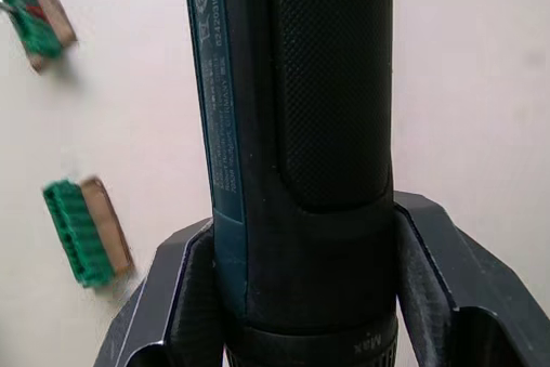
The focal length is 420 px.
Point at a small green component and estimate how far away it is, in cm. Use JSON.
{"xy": [77, 232], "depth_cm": 18.5}
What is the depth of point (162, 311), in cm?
6.7
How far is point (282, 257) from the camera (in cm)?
7.2
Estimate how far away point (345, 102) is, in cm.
6.6
